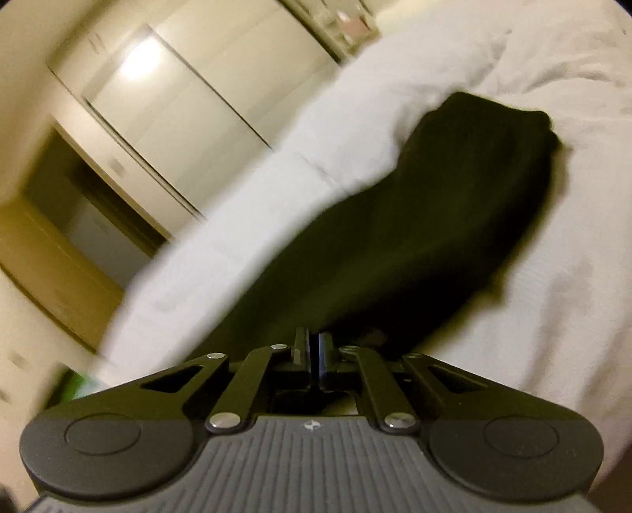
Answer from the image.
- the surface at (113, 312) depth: 2.15 meters
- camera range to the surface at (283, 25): 1.71 meters
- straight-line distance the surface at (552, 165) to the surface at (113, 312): 2.79 meters
